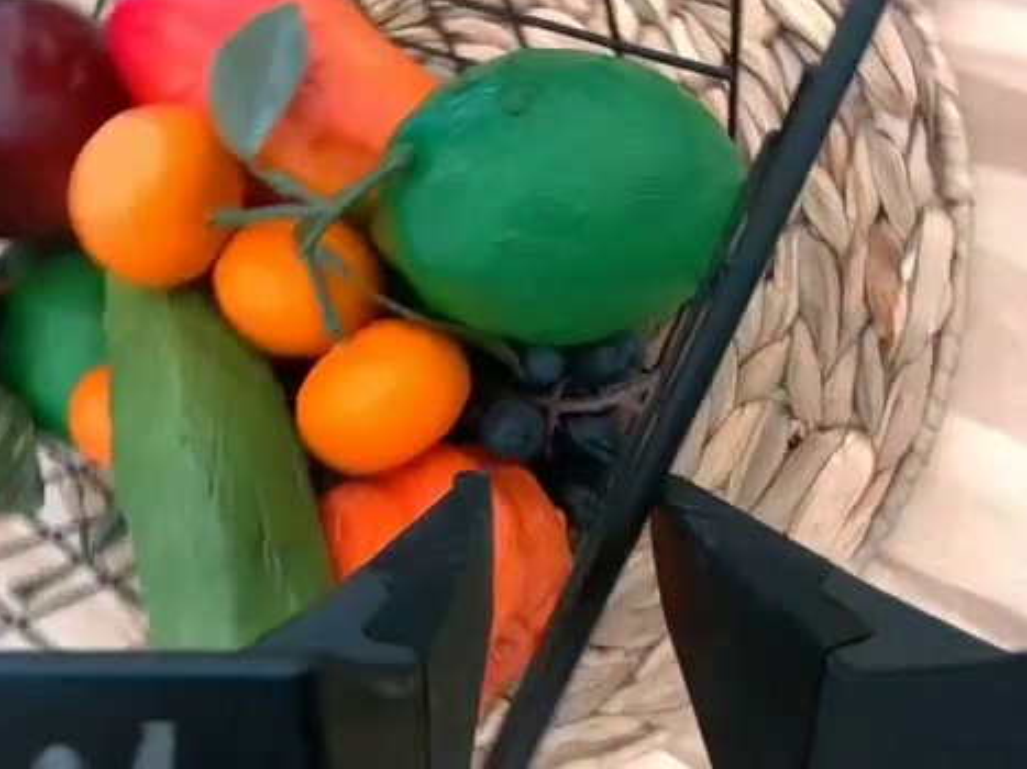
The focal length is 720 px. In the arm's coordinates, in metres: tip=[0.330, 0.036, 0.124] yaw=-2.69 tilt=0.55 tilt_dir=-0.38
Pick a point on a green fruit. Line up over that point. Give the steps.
Green fruit: at (555, 209)
Going straight down, the gripper lands at: (698, 449)
Offset right in the picture ≈ -0.018 m
Offset up in the picture ≈ 0.054 m
Picture right, in the arm's axes = (cos(yaw), sin(yaw)) = (cos(-2.69), sin(-2.69)) = (-0.900, -0.436)
Picture up, in the arm's axes = (-sin(yaw), cos(yaw)) = (0.436, -0.900)
Move = offset right · picture right + offset up · picture up = -0.018 · (-0.900, -0.436) + 0.054 · (0.436, -0.900) = (0.040, -0.041) m
New position = tip + move = (0.330, 0.036) + (0.040, -0.041) = (0.370, -0.005) m
Distance to move = √(0.040² + (-0.041)²) = 0.057 m
Lined up before moving (within 0.02 m)? 0.057 ≥ 0.02, so no
